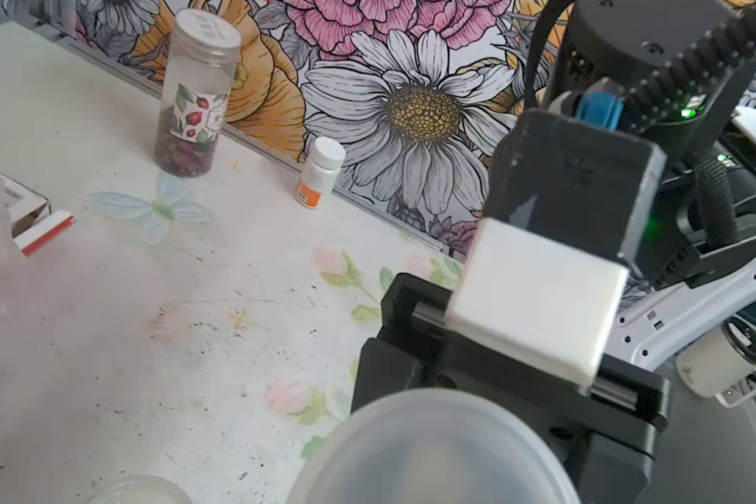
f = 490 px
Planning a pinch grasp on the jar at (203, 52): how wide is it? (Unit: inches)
Roughly 2.6 inches.

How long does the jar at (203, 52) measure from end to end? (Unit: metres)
Best guess, 0.173 metres.

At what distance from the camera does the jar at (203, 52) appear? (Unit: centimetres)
49.4 centimetres, roughly.

